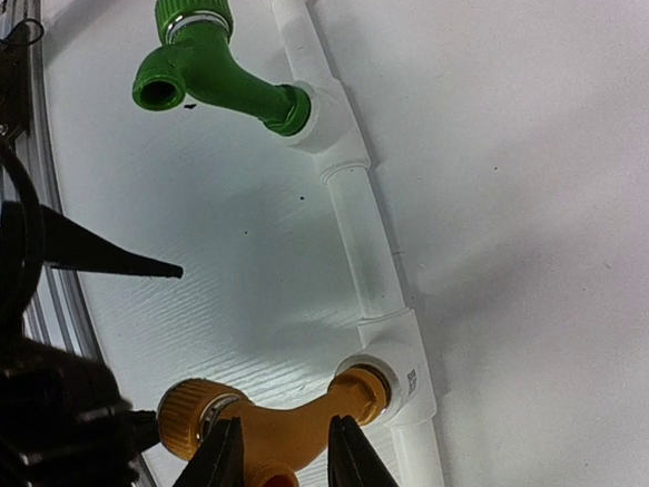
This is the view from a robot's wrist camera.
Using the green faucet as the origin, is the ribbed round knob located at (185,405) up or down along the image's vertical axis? down
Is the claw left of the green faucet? no
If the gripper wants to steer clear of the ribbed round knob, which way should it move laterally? right
